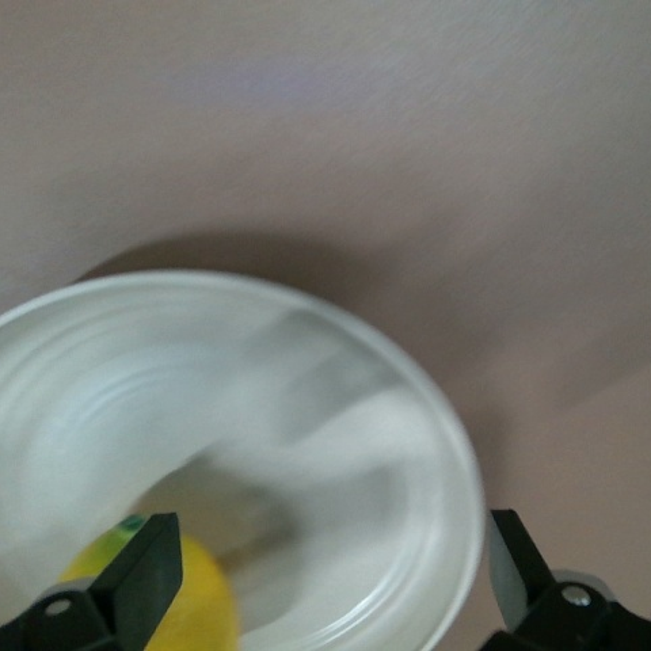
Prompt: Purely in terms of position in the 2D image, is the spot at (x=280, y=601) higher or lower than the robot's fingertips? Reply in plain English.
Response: In the 2D image, the spot at (x=280, y=601) appears lower than the robot's fingertips.

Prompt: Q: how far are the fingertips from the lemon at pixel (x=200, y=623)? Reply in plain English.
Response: Distance from the claw tips to the lemon at pixel (x=200, y=623) is estimated at 60 millimeters.

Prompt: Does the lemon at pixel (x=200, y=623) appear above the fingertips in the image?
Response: No.

